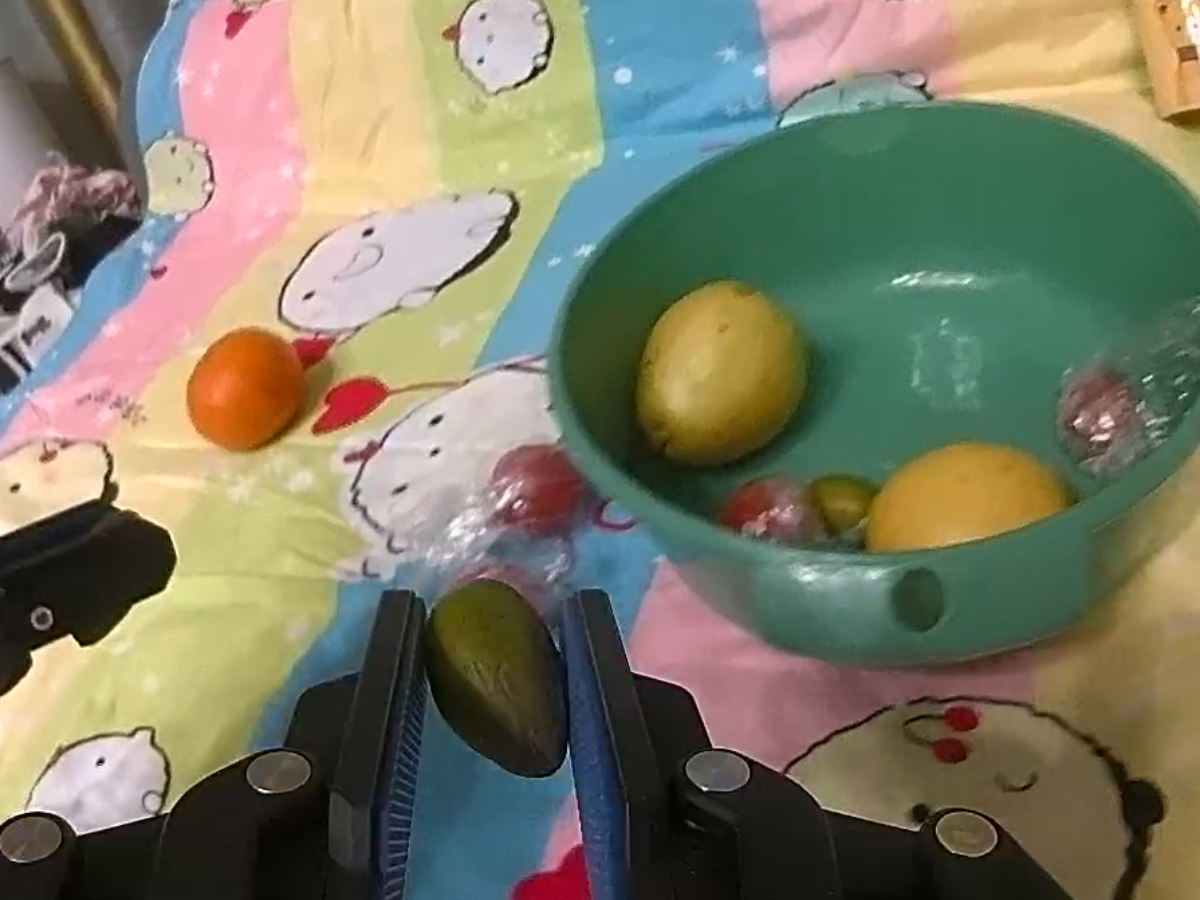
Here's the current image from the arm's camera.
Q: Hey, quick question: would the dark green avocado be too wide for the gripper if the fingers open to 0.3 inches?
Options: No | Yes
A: Yes
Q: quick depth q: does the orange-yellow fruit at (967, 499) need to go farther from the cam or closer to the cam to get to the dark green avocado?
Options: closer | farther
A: closer
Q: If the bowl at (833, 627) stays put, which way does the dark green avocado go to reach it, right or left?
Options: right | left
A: right
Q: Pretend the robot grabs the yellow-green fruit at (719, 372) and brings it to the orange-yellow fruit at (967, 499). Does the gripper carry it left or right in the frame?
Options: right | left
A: right
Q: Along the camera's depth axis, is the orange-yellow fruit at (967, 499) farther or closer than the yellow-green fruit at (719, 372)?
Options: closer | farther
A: closer
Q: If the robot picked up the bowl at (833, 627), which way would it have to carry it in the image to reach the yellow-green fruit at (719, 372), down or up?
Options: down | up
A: up
